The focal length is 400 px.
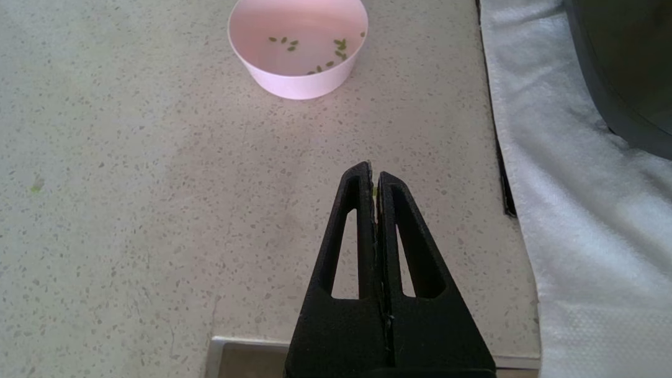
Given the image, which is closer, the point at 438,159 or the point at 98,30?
the point at 438,159

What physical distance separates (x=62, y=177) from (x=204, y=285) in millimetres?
158

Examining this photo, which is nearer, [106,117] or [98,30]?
[106,117]

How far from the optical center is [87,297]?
0.292 m

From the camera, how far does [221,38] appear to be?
40.0cm

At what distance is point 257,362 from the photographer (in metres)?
0.275

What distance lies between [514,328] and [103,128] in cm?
37.0

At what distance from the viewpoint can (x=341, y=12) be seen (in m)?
0.381

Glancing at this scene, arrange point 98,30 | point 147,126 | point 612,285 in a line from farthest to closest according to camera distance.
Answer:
point 98,30 > point 147,126 > point 612,285

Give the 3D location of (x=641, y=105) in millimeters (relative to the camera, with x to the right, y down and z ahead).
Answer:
(207, -56, 276)

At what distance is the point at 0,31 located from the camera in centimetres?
40.3

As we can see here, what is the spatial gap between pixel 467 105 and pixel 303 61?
157mm

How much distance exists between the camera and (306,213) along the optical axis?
320mm

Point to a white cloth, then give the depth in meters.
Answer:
[584, 228], 0.309 meters

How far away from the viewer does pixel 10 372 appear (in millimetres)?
270

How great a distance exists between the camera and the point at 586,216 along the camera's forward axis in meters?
0.311

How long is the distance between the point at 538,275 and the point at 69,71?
447 mm

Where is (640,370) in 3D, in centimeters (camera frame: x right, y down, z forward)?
(20.4, 12.2, 27.1)
